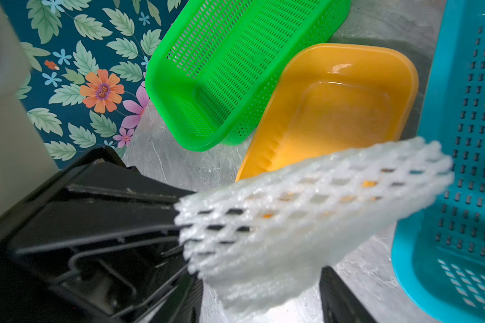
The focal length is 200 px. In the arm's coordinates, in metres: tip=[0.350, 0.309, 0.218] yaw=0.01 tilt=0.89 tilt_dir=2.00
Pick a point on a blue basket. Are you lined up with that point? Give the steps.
Blue basket: at (463, 269)
Spot straight below the gripper: (324, 252)
Offset right in the image ≈ 0.129 m
Offset up in the image ≈ -0.008 m
Image right, in the arm's axes = (cos(yaw), sin(yaw)) = (cos(0.01), sin(0.01)) = (1.000, 0.010)
Image up, in the arm's axes = (-sin(yaw), cos(yaw)) = (-0.010, 1.000)
Move = offset right × image right + offset up × image up = 0.129 × (1.000, 0.010) + (-0.008) × (-0.010, 1.000) = (0.129, -0.007) m
New position = tip + move = (0.350, 0.309) + (0.129, -0.007) = (0.479, 0.302) m
Distance to move = √(0.129² + (-0.007)²) = 0.129 m
Lined up (within 0.02 m)? 0.129 ≥ 0.02, so no
